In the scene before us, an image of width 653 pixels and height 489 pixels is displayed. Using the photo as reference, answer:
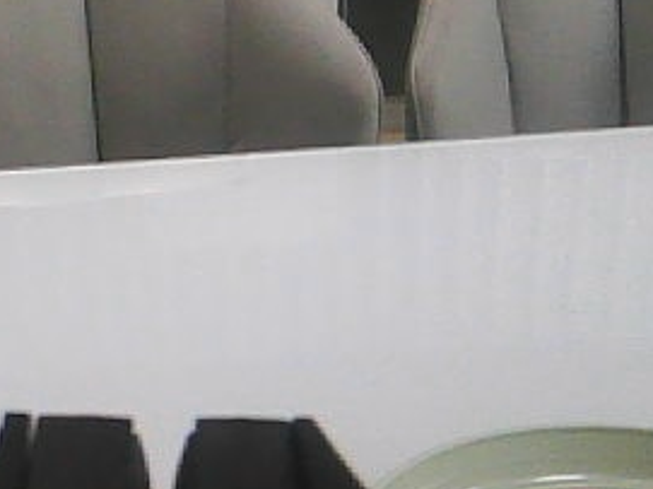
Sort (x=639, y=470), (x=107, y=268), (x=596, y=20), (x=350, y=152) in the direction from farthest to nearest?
(x=596, y=20) > (x=350, y=152) > (x=107, y=268) > (x=639, y=470)

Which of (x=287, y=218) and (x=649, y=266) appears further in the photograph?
(x=287, y=218)

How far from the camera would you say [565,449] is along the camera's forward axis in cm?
45.8

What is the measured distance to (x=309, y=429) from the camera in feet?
0.37

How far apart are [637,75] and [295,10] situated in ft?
1.19

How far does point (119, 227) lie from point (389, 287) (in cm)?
18.6

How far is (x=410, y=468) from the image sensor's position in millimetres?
430

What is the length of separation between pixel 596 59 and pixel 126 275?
69.6cm

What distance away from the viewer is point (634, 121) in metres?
1.23

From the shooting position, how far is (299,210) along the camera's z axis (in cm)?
76.1

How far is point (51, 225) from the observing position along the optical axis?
73.7 cm

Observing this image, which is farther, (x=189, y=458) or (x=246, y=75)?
(x=246, y=75)

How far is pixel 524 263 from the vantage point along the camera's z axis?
0.68m

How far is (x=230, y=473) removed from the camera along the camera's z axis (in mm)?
104

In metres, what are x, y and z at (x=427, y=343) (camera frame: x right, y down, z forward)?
(0.048, 0.048, 0.590)

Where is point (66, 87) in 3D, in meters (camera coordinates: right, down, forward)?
(-0.247, -0.150, 1.104)

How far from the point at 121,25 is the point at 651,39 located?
52.1 centimetres

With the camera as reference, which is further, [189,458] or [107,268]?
[107,268]

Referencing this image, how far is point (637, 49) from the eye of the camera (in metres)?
1.22

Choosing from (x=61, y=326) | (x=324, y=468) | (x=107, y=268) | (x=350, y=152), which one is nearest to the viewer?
(x=324, y=468)

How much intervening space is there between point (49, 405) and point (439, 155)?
0.42m

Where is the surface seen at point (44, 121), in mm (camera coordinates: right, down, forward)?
(-265, -116, 1093)

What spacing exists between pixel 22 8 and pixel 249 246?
1.617 ft
